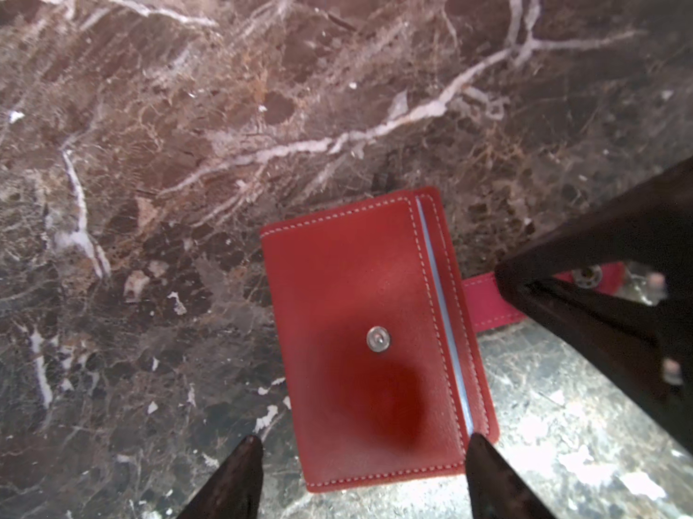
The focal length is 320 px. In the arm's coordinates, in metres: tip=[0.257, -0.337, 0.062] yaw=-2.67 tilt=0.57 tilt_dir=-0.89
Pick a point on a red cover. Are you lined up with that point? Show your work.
Red cover: at (377, 406)
Spot straight below the gripper: (371, 417)
Error right in the picture ≈ 0.003 m
Error up in the picture ≈ 0.004 m
Picture right, in the arm's axes = (cos(yaw), sin(yaw)) = (cos(-2.67), sin(-2.67)) = (-0.891, -0.454)
Picture up, in the arm's axes = (-sin(yaw), cos(yaw)) = (0.454, -0.891)
Move = error right · picture right + error up · picture up = 0.003 · (-0.891, -0.454) + 0.004 · (0.454, -0.891) = (-0.001, -0.005) m
New position = tip + move = (0.257, -0.337) + (-0.001, -0.005) = (0.256, -0.342) m
Length of the move = √((-0.001)² + (-0.005)²) = 0.005 m
Lined up (within 0.02 m)? 0.005 < 0.02, so yes
